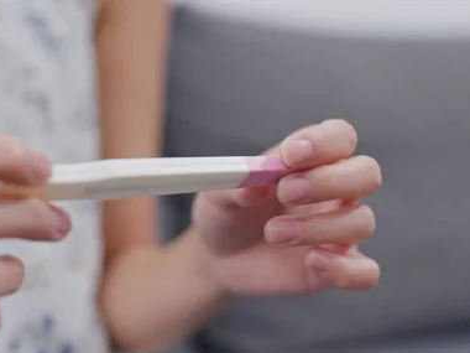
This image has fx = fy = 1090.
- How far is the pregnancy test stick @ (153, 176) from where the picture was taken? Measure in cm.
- 43.0 cm
